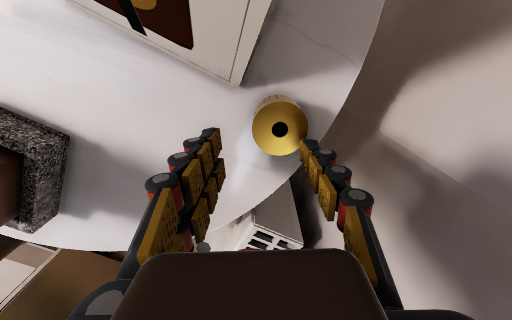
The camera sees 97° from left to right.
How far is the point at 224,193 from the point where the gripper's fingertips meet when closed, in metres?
0.099

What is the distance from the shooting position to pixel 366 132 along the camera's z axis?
304 mm

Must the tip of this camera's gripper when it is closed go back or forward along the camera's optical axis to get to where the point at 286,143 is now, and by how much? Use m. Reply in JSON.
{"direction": "forward", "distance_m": 0.023}

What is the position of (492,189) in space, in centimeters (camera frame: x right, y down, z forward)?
(15.2, 1.9, 14.7)

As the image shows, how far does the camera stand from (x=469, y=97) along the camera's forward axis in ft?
0.619

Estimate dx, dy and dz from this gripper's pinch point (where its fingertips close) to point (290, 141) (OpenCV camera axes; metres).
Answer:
(0.025, -0.017, 0.022)

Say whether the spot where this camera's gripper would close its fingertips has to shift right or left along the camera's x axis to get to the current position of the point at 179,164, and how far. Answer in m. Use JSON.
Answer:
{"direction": "left", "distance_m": 0.045}

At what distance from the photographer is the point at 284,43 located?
19.0 cm

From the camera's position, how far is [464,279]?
14.0 cm

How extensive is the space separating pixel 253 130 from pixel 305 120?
4.3cm

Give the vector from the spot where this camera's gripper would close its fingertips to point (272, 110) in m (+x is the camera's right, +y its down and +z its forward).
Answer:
(0.009, -0.040, 0.011)

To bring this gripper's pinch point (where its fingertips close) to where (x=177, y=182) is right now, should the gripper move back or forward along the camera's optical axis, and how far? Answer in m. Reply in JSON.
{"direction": "back", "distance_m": 0.064}

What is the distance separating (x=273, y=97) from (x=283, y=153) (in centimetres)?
5.0

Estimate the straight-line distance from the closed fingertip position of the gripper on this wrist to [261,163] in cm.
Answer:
6.8

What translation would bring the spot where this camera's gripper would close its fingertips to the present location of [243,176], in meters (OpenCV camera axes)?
(-0.017, 0.016, 0.075)

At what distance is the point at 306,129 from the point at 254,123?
0.043m

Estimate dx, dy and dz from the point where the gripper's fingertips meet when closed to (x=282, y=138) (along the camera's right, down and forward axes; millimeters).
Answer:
(18, -19, 21)

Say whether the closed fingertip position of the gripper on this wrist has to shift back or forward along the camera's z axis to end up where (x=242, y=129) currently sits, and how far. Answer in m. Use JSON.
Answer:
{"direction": "forward", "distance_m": 0.053}

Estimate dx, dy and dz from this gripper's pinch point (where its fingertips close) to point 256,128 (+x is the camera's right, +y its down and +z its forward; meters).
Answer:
(-0.003, -0.027, 0.018)

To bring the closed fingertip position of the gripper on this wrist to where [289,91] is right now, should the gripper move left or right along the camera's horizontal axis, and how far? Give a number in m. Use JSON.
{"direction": "right", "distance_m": 0.026}
